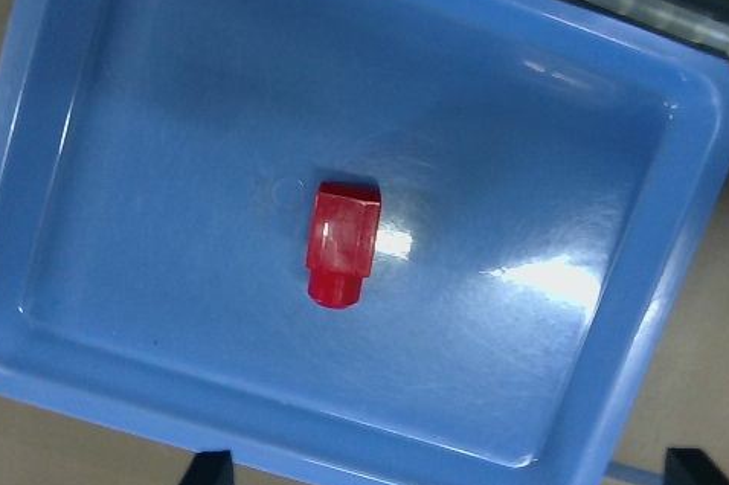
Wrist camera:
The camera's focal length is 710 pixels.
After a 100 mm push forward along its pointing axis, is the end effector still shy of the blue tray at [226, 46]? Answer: Yes
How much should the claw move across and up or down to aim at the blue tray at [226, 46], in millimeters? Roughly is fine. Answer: left: 95, up: 115
